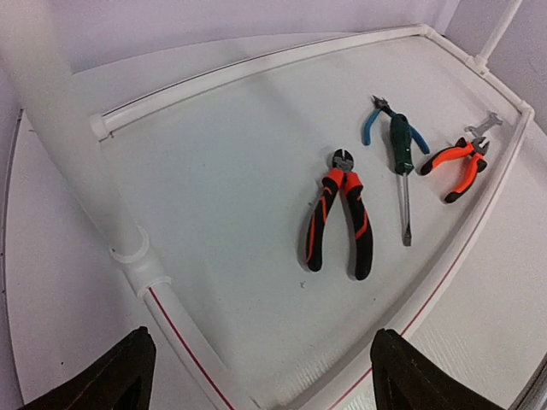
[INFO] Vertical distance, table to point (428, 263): 0.000 m.
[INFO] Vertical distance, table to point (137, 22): 0.058 m.
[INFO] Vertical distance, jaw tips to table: 0.148 m.
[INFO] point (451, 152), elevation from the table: 0.018 m.
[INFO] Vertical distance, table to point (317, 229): 0.018 m.
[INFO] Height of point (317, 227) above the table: 0.018 m.
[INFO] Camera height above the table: 0.254 m.
